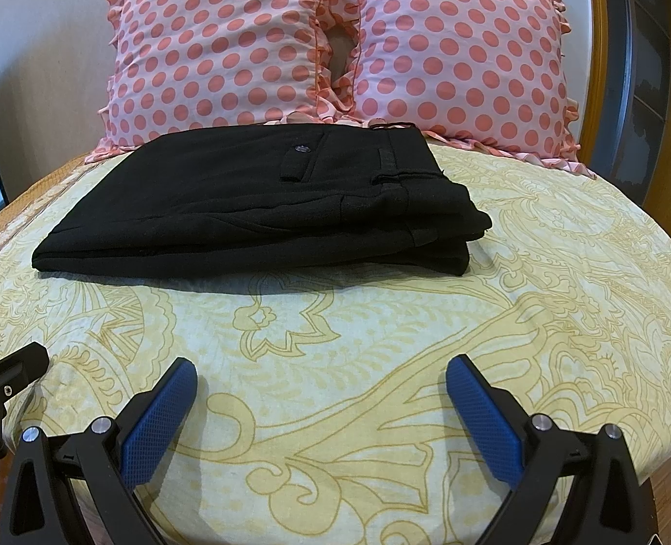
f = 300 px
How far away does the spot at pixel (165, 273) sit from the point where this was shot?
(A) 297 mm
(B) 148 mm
B

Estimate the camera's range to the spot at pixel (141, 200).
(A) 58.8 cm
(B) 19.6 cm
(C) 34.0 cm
B

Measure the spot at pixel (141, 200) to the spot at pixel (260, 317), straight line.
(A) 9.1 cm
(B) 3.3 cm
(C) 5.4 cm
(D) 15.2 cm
D

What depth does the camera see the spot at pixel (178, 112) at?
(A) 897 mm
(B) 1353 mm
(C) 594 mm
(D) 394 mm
D

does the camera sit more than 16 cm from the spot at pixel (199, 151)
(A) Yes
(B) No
A

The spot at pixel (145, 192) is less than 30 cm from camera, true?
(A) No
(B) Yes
B

